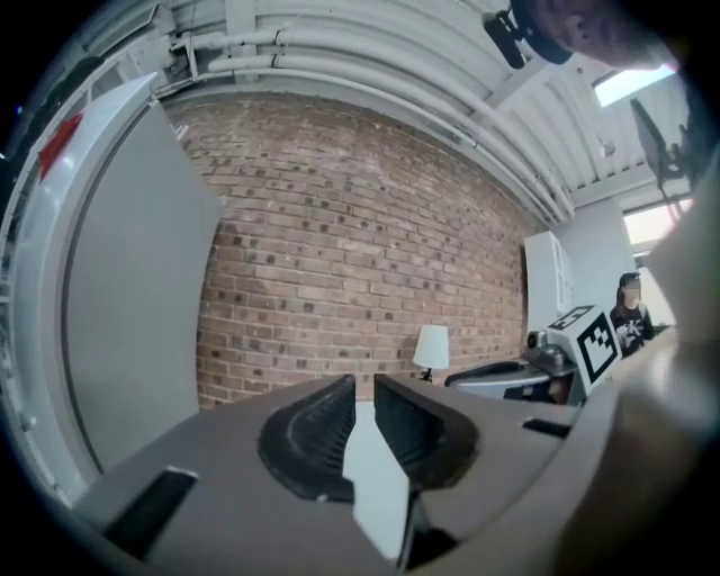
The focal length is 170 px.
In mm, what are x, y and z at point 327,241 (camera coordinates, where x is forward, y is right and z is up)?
(727, -159, 211)

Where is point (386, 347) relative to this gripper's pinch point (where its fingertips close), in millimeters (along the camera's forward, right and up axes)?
(656, 99, -222)

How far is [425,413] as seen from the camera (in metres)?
0.059

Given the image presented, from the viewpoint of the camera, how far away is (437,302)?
0.877 meters

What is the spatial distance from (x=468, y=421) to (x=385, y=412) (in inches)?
2.42

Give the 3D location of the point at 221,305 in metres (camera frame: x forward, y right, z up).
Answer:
(0.569, -0.582, -0.069)

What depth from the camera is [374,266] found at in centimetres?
78.3

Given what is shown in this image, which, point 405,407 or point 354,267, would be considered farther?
point 354,267

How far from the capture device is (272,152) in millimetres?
672

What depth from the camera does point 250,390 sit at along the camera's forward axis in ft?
1.857

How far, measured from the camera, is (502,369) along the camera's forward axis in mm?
162

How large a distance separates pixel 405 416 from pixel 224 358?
793 mm

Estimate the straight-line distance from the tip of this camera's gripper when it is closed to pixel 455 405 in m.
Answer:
0.062

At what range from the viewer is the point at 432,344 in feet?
2.218

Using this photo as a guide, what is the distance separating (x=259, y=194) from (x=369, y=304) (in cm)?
72.6

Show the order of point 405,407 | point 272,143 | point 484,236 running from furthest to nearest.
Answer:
point 484,236, point 272,143, point 405,407

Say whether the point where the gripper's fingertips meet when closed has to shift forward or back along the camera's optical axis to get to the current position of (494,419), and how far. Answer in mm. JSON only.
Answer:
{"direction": "back", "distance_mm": 69}

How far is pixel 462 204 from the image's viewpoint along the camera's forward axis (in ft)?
3.388

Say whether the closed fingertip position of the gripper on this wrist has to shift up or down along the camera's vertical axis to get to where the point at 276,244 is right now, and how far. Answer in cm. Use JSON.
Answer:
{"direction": "up", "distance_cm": 24.0}

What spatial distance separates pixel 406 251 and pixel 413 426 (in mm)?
844

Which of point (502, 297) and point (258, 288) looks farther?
point (502, 297)

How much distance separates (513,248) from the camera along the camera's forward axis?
1218mm

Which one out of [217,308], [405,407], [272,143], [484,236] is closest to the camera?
[405,407]

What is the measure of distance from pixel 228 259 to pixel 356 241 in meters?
0.565

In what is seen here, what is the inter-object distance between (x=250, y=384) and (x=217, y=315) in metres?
0.314

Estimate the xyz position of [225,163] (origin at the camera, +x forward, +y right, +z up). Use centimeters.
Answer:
(59.5, -69.9, 63.4)

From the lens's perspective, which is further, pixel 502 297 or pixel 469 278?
pixel 502 297
